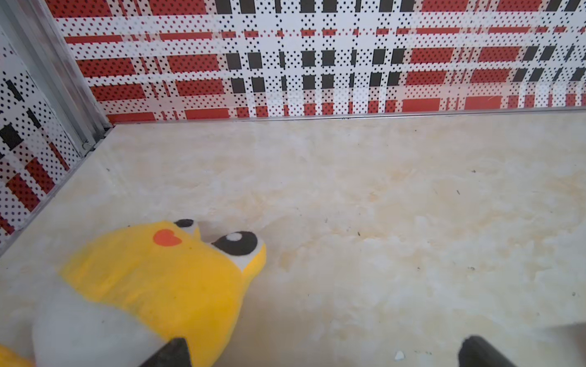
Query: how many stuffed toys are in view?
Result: There is one stuffed toy.
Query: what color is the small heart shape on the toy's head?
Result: orange-red
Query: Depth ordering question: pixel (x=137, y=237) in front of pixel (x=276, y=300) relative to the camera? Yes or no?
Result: yes
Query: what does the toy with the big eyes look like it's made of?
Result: soft plush fabric
